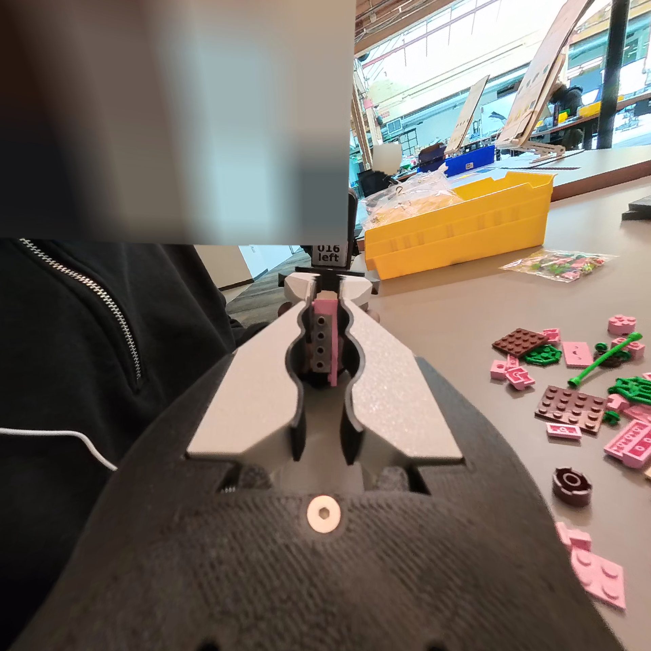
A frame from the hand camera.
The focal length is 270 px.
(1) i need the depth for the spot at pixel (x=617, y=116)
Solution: Estimated at 164.4 inches.
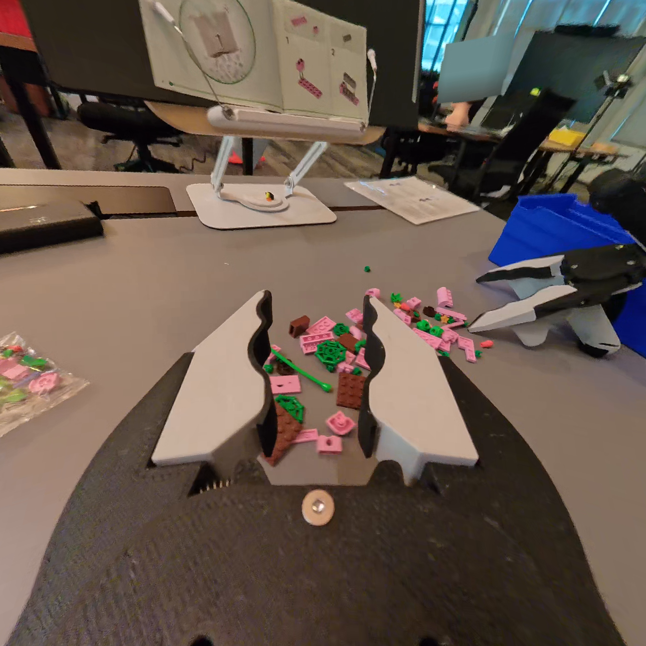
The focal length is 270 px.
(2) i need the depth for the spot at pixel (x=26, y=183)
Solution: Estimated at 14.9 inches.
